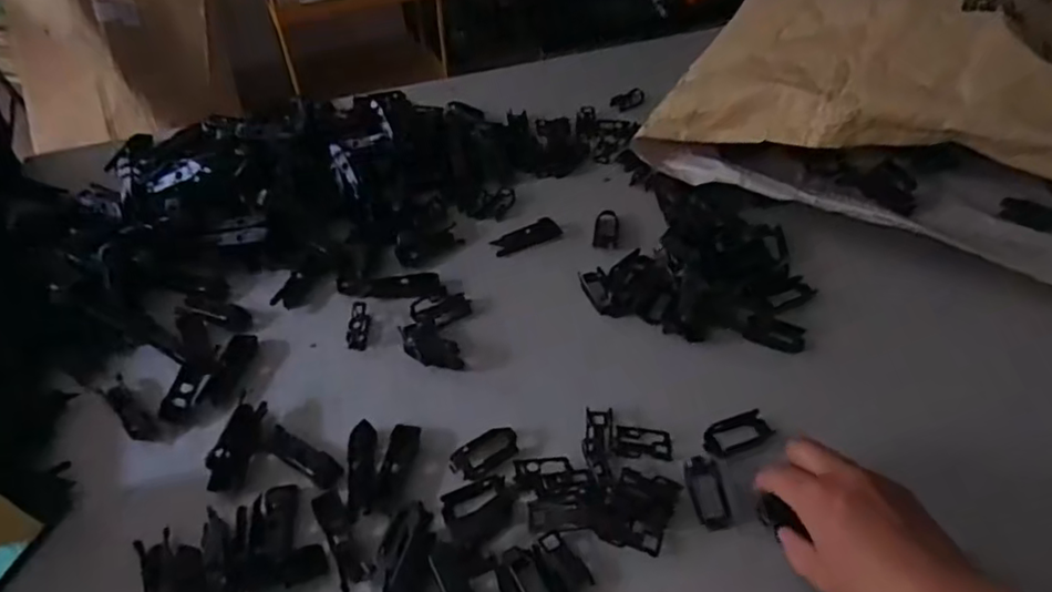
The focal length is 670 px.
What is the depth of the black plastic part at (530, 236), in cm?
61.9
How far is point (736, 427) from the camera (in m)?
0.470
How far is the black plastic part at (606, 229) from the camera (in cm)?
62.4
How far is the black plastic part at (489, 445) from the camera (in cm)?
46.0
